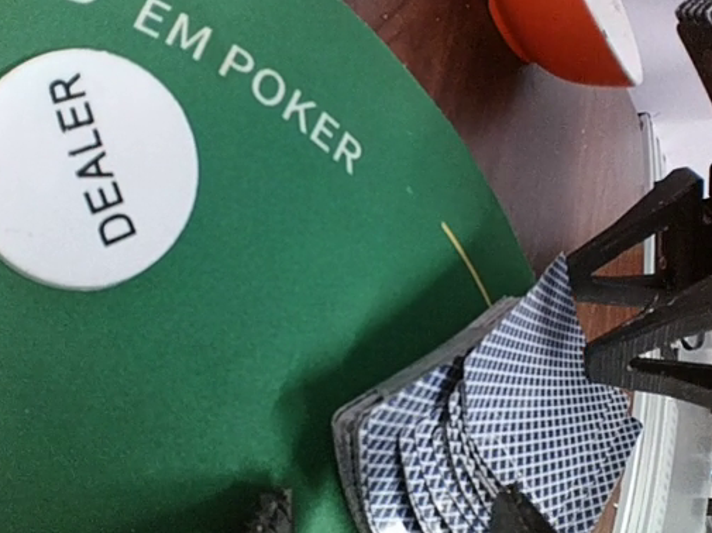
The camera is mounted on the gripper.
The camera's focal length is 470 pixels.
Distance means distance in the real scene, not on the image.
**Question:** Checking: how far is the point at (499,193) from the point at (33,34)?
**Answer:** 170 millimeters

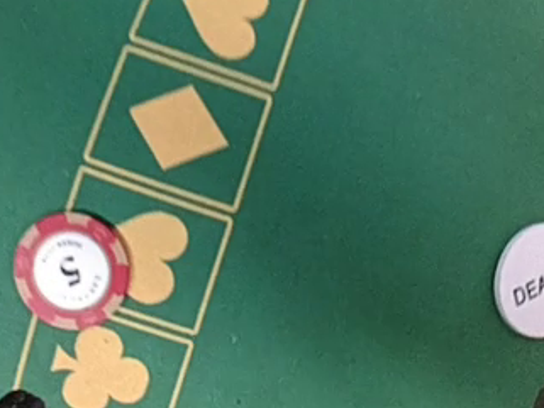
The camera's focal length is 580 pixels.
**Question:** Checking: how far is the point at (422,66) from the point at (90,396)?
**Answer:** 173 millimeters

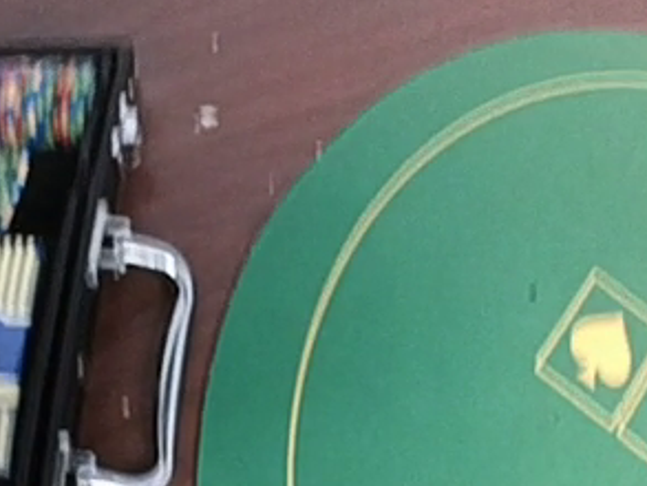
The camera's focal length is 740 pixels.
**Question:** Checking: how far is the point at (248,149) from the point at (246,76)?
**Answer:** 44 millimeters

